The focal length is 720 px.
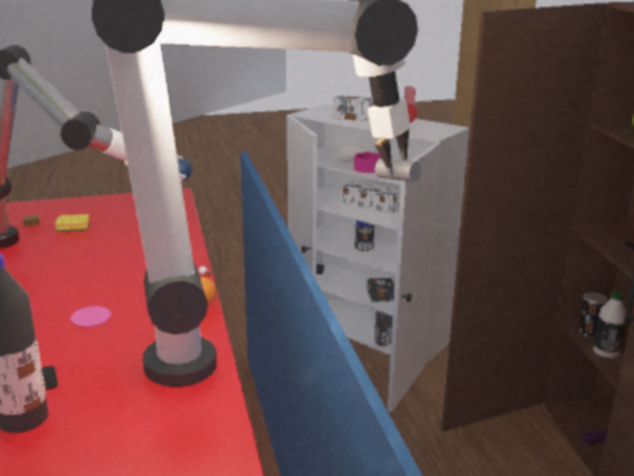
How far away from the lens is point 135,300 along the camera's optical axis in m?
1.623

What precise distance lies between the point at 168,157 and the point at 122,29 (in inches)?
8.75

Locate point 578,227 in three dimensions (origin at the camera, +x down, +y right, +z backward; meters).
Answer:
(-0.032, 0.757, -2.180)

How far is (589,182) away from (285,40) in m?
1.289

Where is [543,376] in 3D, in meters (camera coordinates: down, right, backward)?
(0.448, 0.723, -2.396)

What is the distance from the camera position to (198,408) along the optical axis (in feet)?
4.141

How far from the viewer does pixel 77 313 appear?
1554mm

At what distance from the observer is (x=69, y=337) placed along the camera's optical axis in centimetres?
147.1

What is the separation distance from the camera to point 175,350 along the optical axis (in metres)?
1.315

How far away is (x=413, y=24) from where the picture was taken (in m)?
1.187

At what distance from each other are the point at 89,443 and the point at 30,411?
11.7 centimetres

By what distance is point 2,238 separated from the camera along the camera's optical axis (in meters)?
1.863

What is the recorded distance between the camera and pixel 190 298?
1.262 meters

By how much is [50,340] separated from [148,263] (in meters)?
0.368

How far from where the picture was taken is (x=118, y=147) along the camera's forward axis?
1662 millimetres

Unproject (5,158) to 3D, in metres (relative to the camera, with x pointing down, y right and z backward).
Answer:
(-0.206, -0.812, -1.807)
